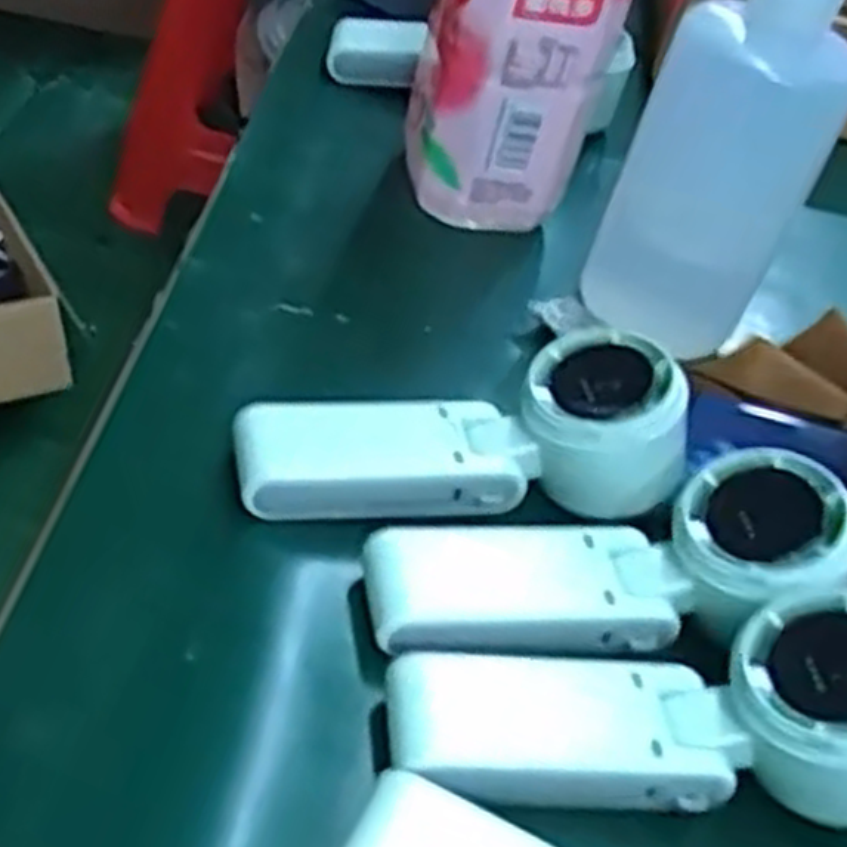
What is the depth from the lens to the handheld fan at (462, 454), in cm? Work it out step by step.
Edge pixels: (231, 425), (687, 425)
Physical size across the line of sight ≈ 16.8 cm
Size in pixels = 687 - 231 = 456 px
Focal length ≈ 1160 px
Depth = focal length · physical size / size in pixels = 1160 · 16.8 / 456 = 42.7 cm
